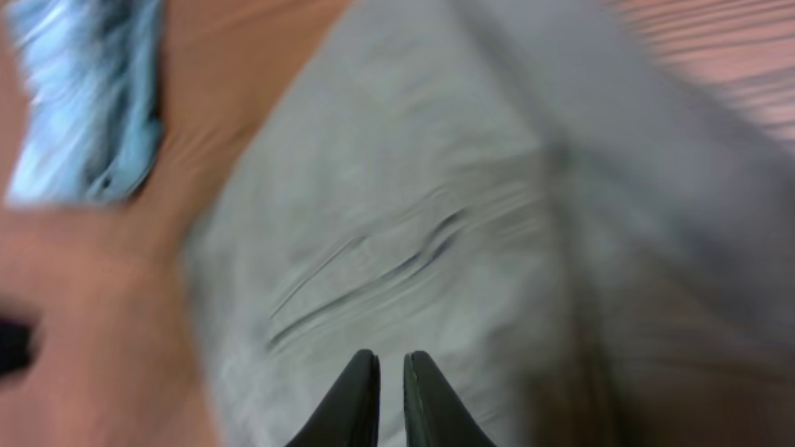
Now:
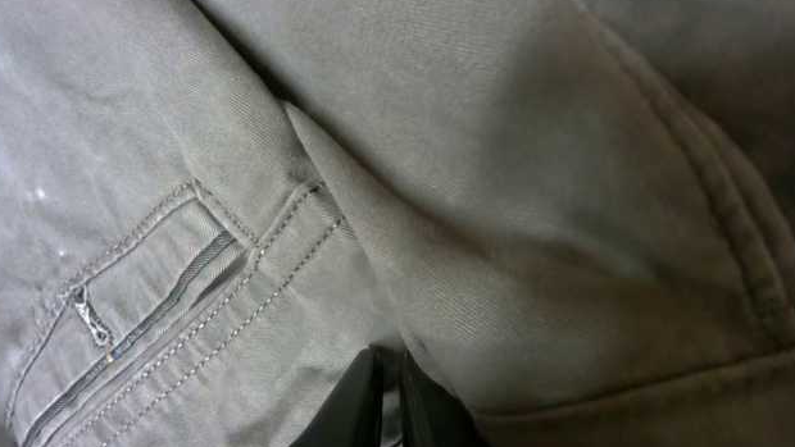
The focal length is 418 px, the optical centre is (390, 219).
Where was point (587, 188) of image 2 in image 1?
[753, 307]
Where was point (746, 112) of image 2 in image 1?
out of view
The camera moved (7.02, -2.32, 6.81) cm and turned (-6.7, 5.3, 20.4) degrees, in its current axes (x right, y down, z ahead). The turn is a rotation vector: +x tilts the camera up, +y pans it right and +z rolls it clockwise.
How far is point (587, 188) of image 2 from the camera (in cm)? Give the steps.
Same point in image 1: (753, 307)
Lens distortion: small
With the camera's turn undone = (753, 307) rotated by (6.7, -5.3, -20.4) degrees = (689, 138)
Disparity in x = 689 − 587 = 102 px
Pixels from centre = 689 − 390 = 299 px
Depth = (focal length × move right − pixels from centre × move ahead) ÷ disparity = (418 × 7.02 − 299 × 6.81) ÷ 102 = (2934.36 − 2036.19) ÷ 102 = 898.17 ÷ 102 = 8.8 cm
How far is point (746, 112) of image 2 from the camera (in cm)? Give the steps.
Same point in image 1: out of view, so can't triangulate
Depth ≈ 7.4 cm
